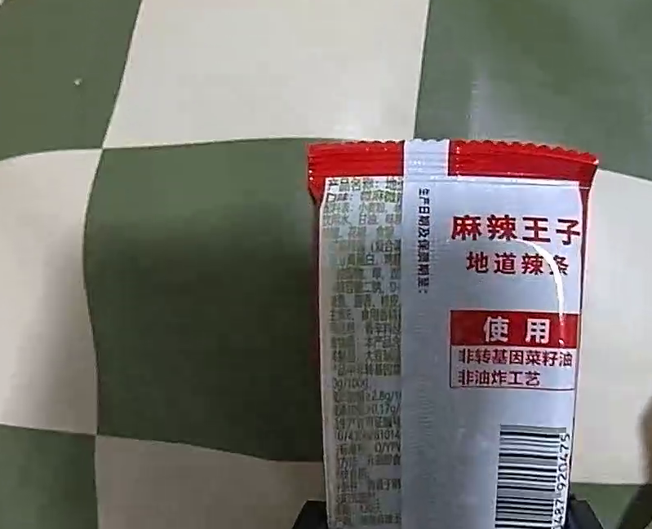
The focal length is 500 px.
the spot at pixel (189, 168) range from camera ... 134mm
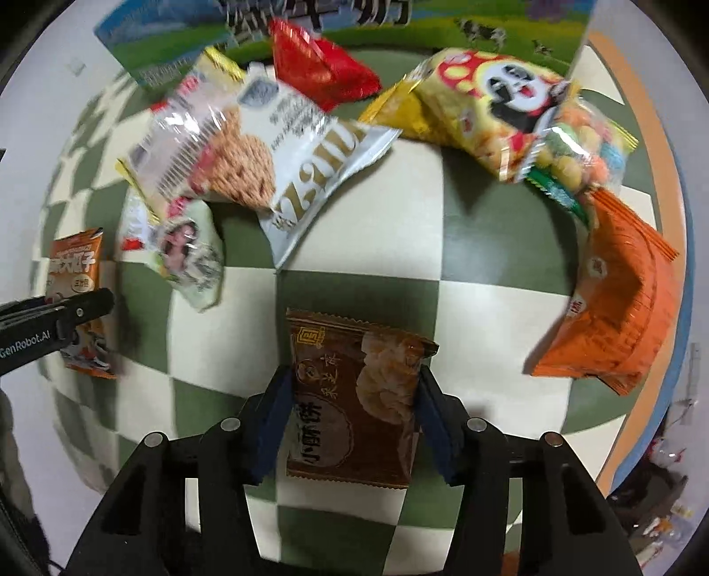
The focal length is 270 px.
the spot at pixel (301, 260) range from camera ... 117mm
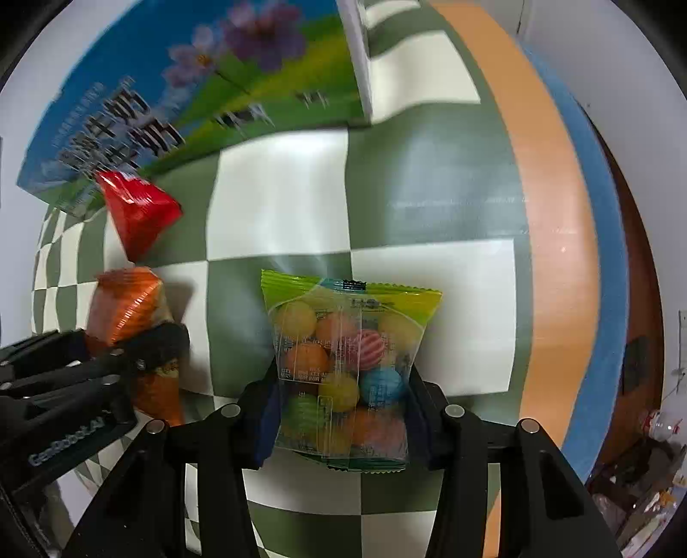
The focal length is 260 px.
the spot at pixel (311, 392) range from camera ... 94mm
